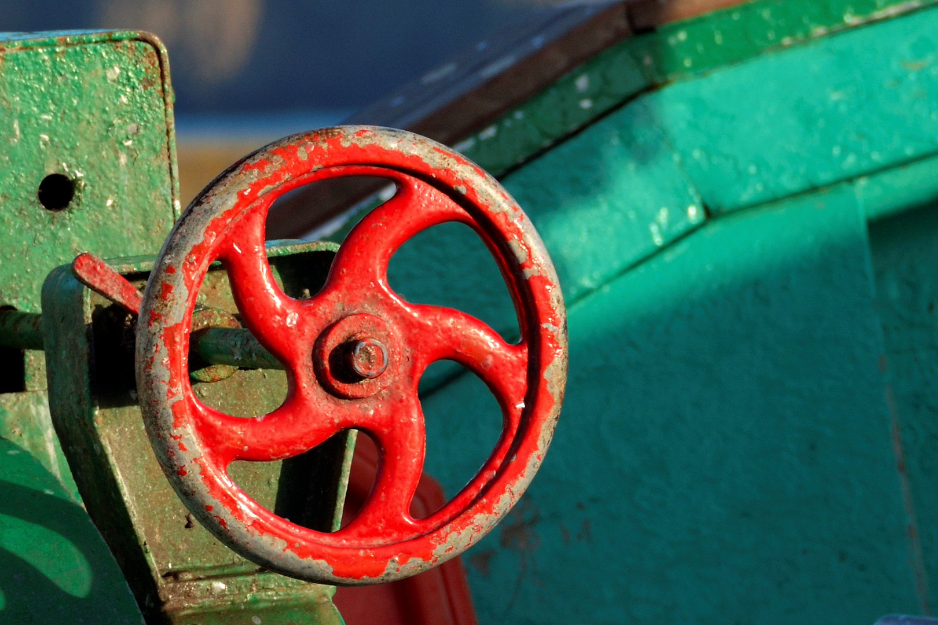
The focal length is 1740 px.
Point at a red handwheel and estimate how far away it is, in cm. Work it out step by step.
Position in the image: (351, 355)
Opposite edges: (313, 580), (388, 130)
Size in pixels = √((388 - 313)² + (580 - 130)²) = 456 px
Real size ≈ 20.0 cm
Depth = focal length × real size / size in pixels = 1740 × 20.0 / 456 = 76.3 cm
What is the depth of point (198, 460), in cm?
74.1
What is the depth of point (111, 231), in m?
0.993
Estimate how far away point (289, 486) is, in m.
0.936
